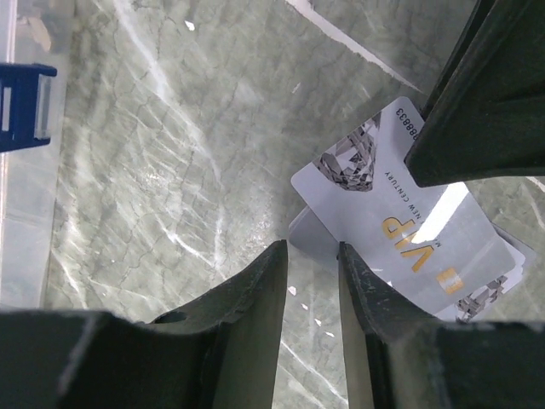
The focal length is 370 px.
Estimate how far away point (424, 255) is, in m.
0.153
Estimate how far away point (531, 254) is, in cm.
16.0
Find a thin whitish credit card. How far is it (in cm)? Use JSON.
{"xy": [420, 233], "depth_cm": 15.0}
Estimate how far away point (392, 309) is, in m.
0.081
